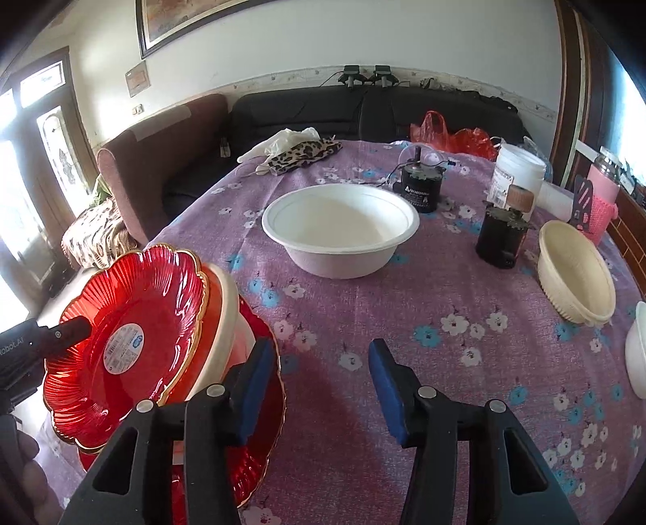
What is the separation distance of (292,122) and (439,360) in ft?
4.64

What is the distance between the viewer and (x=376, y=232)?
0.27 metres

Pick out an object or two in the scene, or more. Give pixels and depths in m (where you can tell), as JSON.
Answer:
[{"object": "purple cloth", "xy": [355, 323], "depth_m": 0.208}, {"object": "leopard cloth", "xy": [303, 154], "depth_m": 0.446}, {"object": "tilted plate", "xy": [133, 335]}, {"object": "large white bowl", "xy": [339, 226], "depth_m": 0.284}, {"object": "white jar", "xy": [517, 174], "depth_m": 0.241}, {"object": "ribbed cream bowl", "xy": [577, 279]}]

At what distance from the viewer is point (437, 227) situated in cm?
28.8

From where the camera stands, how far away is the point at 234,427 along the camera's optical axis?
62 millimetres

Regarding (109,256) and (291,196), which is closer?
(291,196)

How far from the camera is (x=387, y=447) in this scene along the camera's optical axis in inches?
5.36

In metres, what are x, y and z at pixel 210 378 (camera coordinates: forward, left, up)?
(0.088, 0.044, -0.041)

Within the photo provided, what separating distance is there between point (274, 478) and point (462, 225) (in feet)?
1.14

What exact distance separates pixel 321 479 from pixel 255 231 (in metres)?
0.28

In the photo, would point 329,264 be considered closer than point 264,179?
Yes

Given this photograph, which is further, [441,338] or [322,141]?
[322,141]

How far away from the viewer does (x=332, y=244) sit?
0.900 feet

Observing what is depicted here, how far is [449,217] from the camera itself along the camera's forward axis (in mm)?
303

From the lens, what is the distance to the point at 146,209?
1019 millimetres

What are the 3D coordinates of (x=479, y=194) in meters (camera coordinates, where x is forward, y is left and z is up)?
(0.332, -0.266, 0.140)

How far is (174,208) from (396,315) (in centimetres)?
131.2

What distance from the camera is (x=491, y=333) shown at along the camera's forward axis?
182mm
